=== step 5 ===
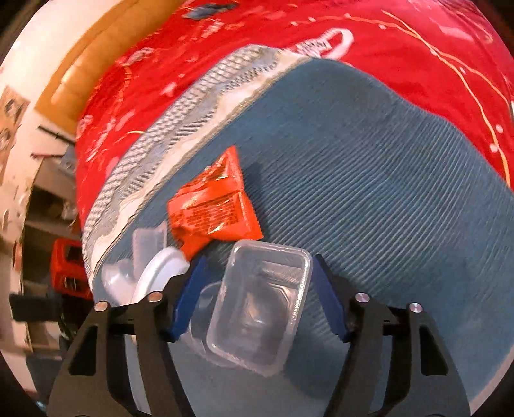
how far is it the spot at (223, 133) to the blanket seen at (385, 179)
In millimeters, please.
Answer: Approx. 190 mm.
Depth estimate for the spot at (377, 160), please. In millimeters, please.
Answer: Approx. 148 mm.
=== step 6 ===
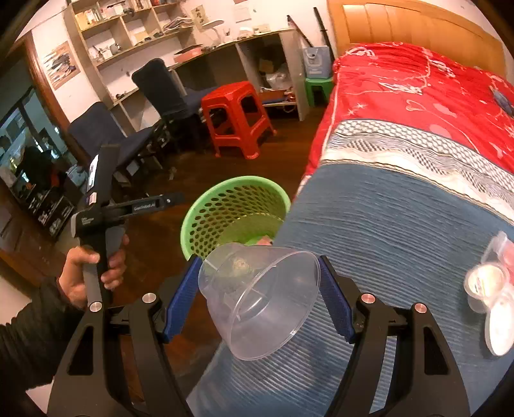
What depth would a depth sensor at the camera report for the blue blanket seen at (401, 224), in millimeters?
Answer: Approx. 199 mm.
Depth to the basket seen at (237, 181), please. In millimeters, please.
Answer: Approx. 510 mm.
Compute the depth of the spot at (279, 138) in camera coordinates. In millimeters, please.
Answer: Approx. 1353 mm.
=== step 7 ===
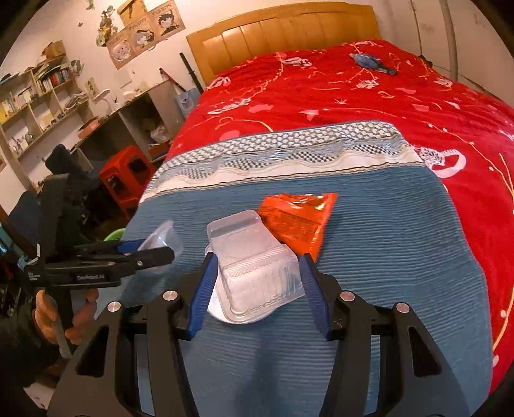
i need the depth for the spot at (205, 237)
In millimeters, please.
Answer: Approx. 277 mm.
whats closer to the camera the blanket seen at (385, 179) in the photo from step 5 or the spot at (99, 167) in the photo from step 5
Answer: The blanket seen at (385, 179) in the photo from step 5.
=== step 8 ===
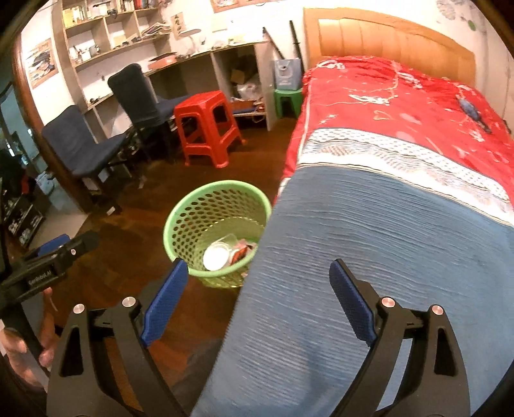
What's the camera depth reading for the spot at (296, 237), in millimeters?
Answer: Approx. 269 mm.
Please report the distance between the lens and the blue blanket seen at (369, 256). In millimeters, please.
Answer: Approx. 214 mm.
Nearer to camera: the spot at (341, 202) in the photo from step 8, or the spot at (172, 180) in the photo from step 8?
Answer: The spot at (341, 202) in the photo from step 8.
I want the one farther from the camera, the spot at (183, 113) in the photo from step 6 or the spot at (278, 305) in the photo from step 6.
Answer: The spot at (183, 113) in the photo from step 6.
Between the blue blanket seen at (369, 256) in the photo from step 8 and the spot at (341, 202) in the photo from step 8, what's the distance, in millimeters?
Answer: Approx. 102 mm.
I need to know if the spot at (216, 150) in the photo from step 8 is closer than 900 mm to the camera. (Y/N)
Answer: N.
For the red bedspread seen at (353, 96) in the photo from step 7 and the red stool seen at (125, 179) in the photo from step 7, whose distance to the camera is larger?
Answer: The red stool.
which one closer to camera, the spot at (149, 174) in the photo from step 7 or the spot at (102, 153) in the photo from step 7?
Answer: The spot at (149, 174) in the photo from step 7.
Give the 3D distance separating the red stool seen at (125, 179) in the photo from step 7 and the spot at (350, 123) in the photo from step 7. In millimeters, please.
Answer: Approx. 1347 mm.
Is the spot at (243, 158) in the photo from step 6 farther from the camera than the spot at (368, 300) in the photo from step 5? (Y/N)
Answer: Y.
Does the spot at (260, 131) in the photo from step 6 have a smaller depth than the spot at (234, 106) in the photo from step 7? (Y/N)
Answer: N.
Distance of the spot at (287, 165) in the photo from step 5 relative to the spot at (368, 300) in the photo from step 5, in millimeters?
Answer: Approx. 139 mm.
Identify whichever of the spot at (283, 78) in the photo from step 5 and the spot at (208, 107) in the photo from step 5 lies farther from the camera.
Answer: The spot at (208, 107) in the photo from step 5.
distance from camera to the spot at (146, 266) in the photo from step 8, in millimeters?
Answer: Approx. 865 mm.
